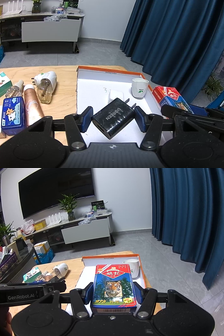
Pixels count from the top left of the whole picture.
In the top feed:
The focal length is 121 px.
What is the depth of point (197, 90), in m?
0.816
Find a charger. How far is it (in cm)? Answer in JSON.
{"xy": [114, 118], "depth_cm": 13.2}
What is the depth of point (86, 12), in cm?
135.8
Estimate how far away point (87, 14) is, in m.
1.374
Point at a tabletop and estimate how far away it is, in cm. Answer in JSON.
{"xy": [62, 75], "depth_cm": 37.6}
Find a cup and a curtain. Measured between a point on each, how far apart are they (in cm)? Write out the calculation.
Cup: at (139, 88), depth ≈ 35.8 cm
Curtain: at (187, 28), depth ≈ 87.9 cm
Difference in the image plane ≈ 78.4 cm
Depth difference = 87.9 − 35.8 = 52.1 cm
Straight-line distance = √(difference in the image plane² + depth difference²) = √(78.4² + 52.1²) = 94.1 cm
